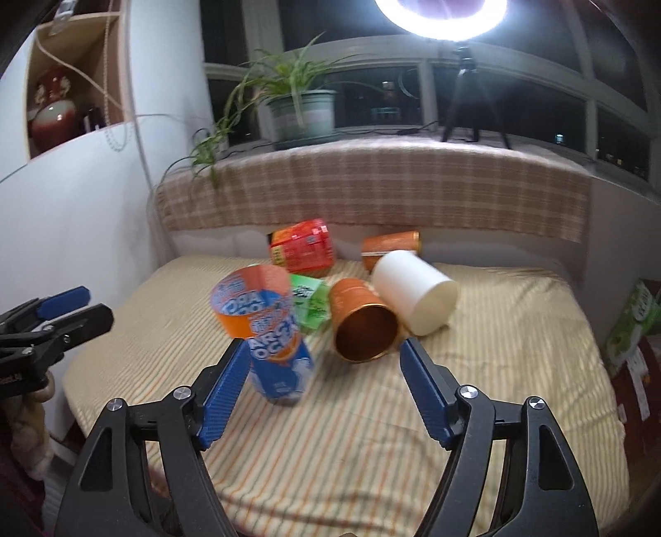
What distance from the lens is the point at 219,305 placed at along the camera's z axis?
18.2cm

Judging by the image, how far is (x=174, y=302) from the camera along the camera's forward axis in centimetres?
40.0

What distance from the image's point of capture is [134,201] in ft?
1.544

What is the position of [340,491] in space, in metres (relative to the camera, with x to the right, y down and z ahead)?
(0.011, 0.171, 0.146)

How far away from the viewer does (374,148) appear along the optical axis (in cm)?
34.1

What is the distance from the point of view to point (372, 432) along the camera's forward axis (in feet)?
0.625

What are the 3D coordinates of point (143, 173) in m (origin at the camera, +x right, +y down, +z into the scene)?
(-0.459, -0.255, 0.478)

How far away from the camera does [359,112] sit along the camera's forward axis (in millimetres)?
950

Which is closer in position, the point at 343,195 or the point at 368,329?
the point at 368,329

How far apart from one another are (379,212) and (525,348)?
0.949 feet

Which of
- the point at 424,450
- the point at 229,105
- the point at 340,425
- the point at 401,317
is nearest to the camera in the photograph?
the point at 424,450

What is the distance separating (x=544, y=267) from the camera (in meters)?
0.332

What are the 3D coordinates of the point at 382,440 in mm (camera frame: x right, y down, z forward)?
(48, 143, 182)

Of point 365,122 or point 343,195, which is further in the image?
point 365,122

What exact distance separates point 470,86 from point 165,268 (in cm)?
73.6

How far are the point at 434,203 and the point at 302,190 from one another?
0.214 metres

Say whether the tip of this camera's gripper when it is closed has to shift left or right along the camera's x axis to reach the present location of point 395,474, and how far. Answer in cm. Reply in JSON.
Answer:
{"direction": "right", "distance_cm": 5.5}

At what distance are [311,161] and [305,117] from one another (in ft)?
0.448

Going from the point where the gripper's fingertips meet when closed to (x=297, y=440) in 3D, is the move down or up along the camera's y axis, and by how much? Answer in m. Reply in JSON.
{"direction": "down", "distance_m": 0.112}

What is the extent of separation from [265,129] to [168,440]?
1.203 meters

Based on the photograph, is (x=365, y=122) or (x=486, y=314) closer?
(x=486, y=314)

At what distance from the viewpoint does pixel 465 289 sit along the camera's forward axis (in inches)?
12.78

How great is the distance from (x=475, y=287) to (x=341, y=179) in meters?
0.260

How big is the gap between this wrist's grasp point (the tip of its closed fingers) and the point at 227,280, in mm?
116

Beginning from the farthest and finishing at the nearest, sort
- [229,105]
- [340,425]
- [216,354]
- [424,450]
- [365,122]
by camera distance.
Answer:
[365,122] > [229,105] > [216,354] > [340,425] > [424,450]

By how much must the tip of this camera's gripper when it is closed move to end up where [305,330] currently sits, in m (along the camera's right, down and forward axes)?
(-0.028, 0.032, 0.183)

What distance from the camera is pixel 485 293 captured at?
0.306 metres
